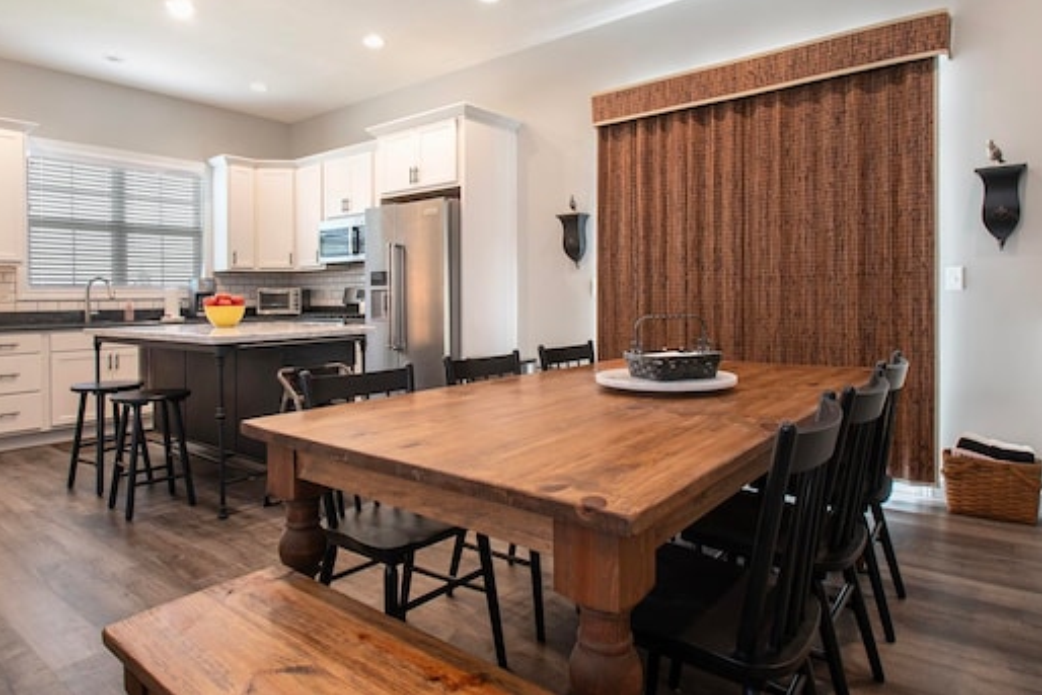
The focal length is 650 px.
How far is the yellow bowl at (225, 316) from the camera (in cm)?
427.7
